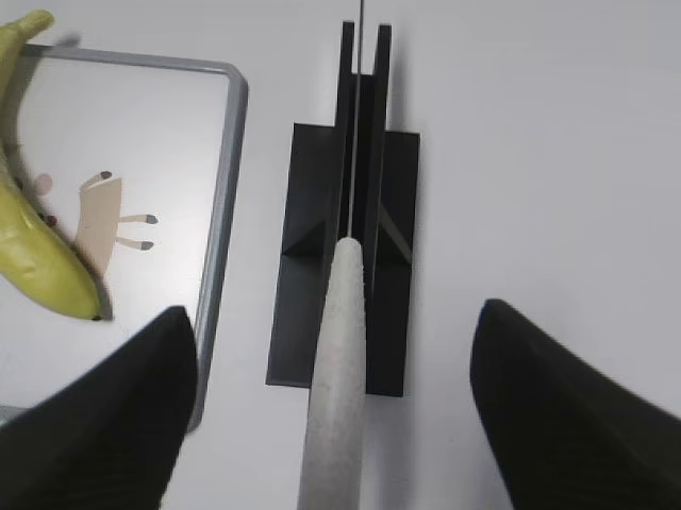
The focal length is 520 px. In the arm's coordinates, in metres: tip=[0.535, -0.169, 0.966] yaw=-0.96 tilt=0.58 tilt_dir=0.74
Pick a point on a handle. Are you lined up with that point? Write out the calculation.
Handle: pixel (338, 362)
Where the gripper would land: (347, 336)
Offset right in the image ≈ -0.003 m
Offset up in the image ≈ -0.009 m
Image right, in the arm's axes = (cos(yaw), sin(yaw)) = (cos(-0.96), sin(-0.96)) = (0.574, -0.819)
Image up, in the arm's axes = (-sin(yaw), cos(yaw)) = (0.819, 0.574)
Move = offset right * image right + offset up * image up = -0.003 * (0.574, -0.819) + (-0.009) * (0.819, 0.574) = (-0.009, -0.003) m
Target = tip + move = (0.535, -0.169) + (-0.009, -0.003) = (0.526, -0.172) m
Length of the move = sqrt((-0.009)^2 + (-0.003)^2) = 0.009 m
Lined up (within 0.02 m)? 0.009 < 0.02, so yes
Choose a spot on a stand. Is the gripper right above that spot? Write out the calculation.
Stand: pixel (342, 213)
Where the gripper would land: (347, 336)
Offset right in the image ≈ -0.003 m
Offset up in the image ≈ 0.043 m
Image right, in the arm's axes = (cos(yaw), sin(yaw)) = (cos(-0.96), sin(-0.96)) = (0.574, -0.819)
Image up, in the arm's axes = (-sin(yaw), cos(yaw)) = (0.819, 0.574)
Move = offset right * image right + offset up * image up = -0.003 * (0.574, -0.819) + 0.043 * (0.819, 0.574) = (0.033, 0.027) m
Target = tip + move = (0.535, -0.169) + (0.033, 0.027) = (0.568, -0.142) m
Length of the move = sqrt(0.033^2 + 0.027^2) = 0.043 m
Lined up (within 0.02 m)? 0.043 >= 0.02, so no
